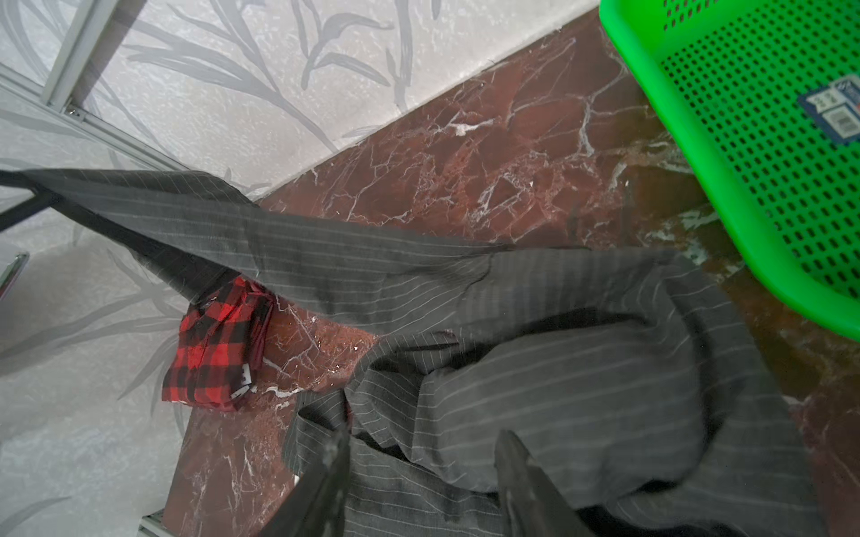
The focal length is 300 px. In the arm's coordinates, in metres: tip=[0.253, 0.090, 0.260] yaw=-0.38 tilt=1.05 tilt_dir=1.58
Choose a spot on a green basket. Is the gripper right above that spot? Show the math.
Green basket: pixel (724, 60)
Going straight down, the gripper lands at: (564, 435)
Error right in the picture: about 0.217 m
Error up in the picture: about 0.315 m
Picture right, in the arm's axes = (cos(yaw), sin(yaw)) = (cos(-0.38), sin(-0.38)) = (0.929, -0.371)
Picture up, in the arm's axes = (-sin(yaw), cos(yaw)) = (0.371, 0.929)
Move = error right * picture right + error up * picture up = 0.217 * (0.929, -0.371) + 0.315 * (0.371, 0.929) = (0.318, 0.212) m
New position = tip + move = (0.253, 0.090) + (0.318, 0.212) = (0.571, 0.302) m
Length of the move = sqrt(0.318^2 + 0.212^2) = 0.382 m
Lined up (within 0.02 m)? 0.382 >= 0.02, so no
